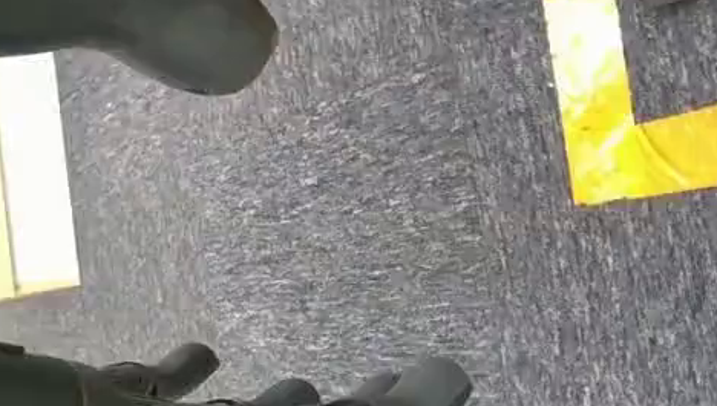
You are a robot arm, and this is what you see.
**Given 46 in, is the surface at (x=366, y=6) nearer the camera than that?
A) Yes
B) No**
A)

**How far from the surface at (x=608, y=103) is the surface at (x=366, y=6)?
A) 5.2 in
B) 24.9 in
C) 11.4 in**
C)

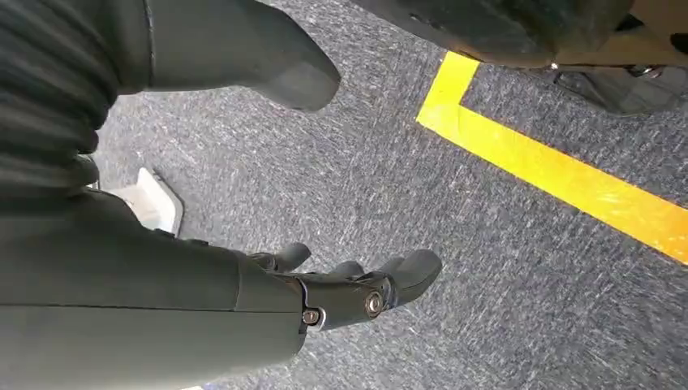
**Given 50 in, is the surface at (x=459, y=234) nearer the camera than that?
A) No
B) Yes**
B)

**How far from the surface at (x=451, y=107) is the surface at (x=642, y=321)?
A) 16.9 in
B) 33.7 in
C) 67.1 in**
A)

